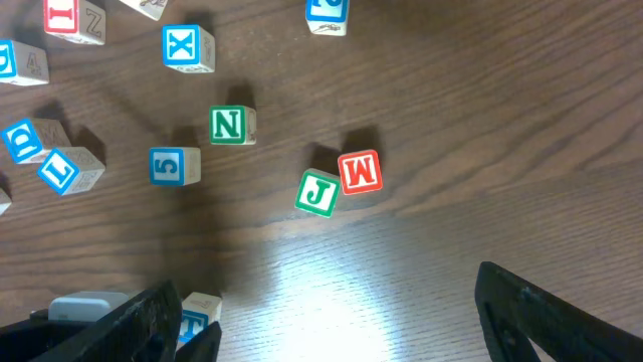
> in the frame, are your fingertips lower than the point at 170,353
no
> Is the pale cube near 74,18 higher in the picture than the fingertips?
yes
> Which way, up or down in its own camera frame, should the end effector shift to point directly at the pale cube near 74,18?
up
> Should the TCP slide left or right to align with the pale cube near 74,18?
left
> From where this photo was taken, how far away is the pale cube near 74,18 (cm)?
25.9
